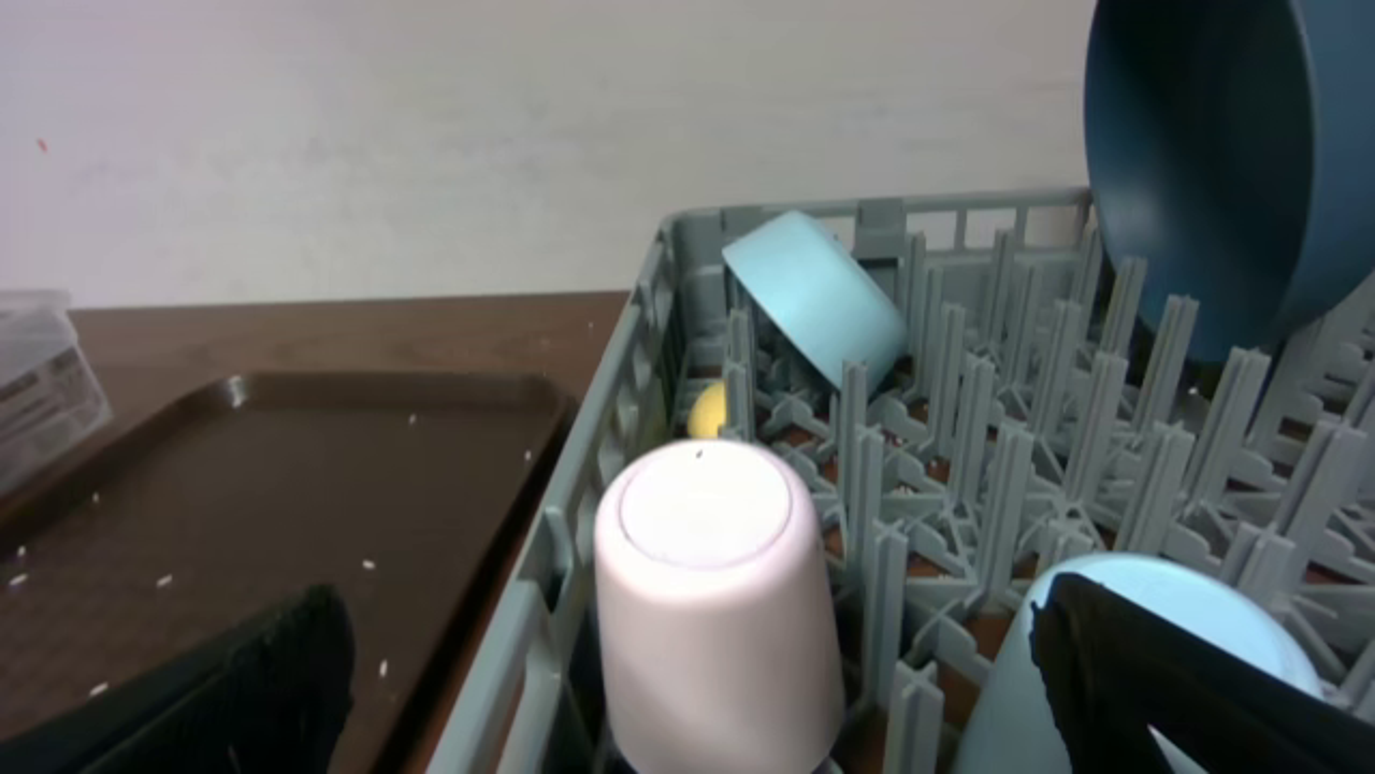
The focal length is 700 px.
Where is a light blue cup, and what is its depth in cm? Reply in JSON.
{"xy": [828, 308], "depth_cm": 34.6}
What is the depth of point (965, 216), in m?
0.475
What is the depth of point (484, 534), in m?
0.364
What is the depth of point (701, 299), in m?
0.508
